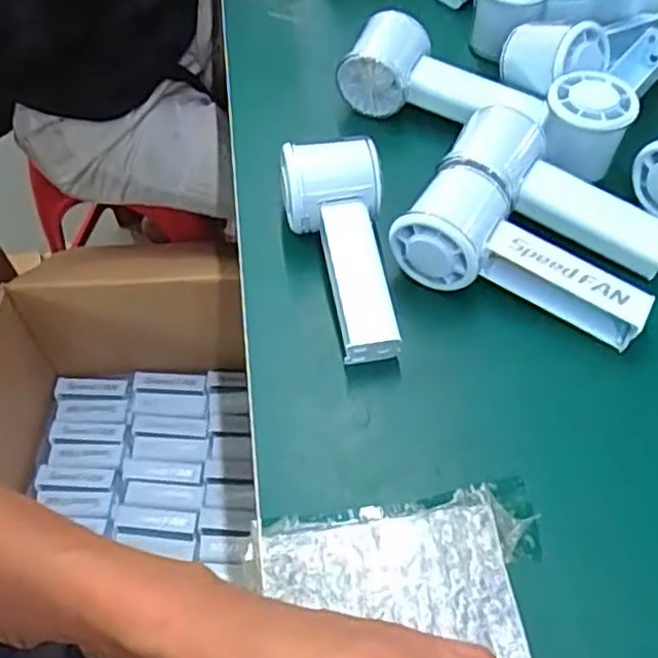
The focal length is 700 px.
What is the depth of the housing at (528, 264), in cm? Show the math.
Endpoints: (416, 201), (622, 352)
Real size ≈ 15.4 cm
Size in pixels = √((622 - 416)² + (352 - 201)²) = 255 px
Depth = focal length × real size / size in pixels = 700 × 15.4 / 255 = 42.3 cm
